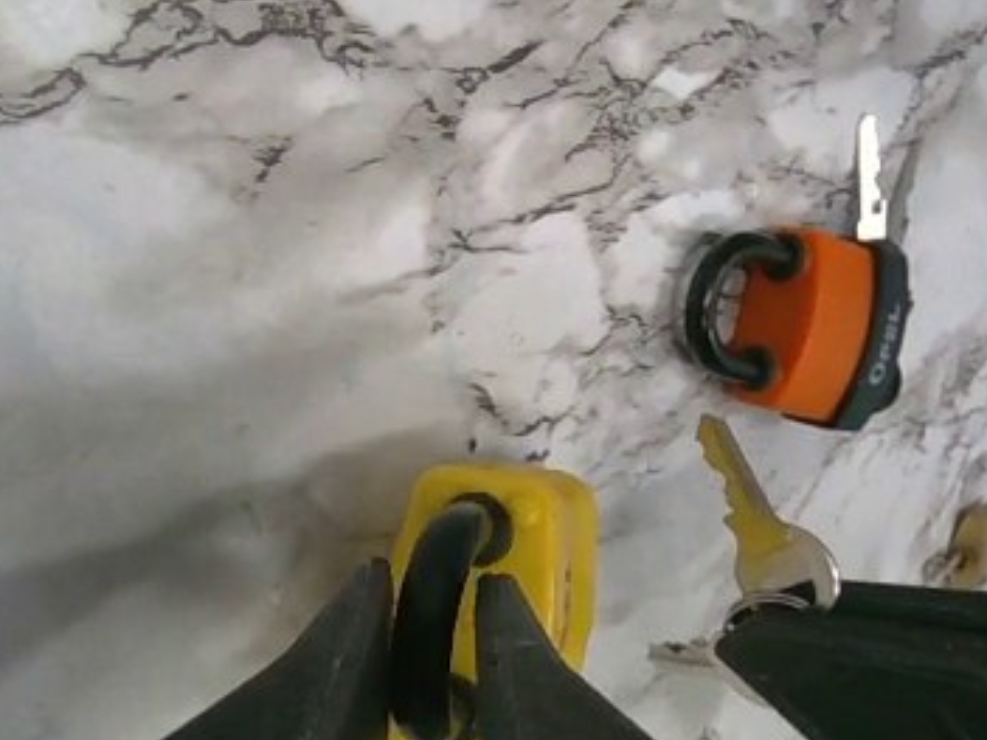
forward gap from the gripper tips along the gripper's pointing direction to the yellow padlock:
2.0 centimeters
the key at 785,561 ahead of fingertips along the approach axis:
3.0 centimeters
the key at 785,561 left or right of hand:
Right
